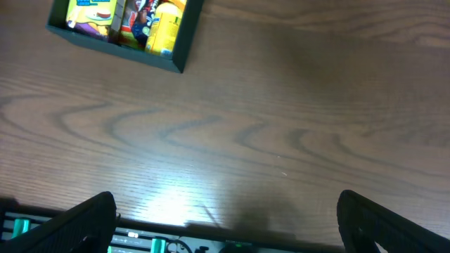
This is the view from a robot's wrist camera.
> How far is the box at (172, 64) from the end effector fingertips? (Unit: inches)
11.8in
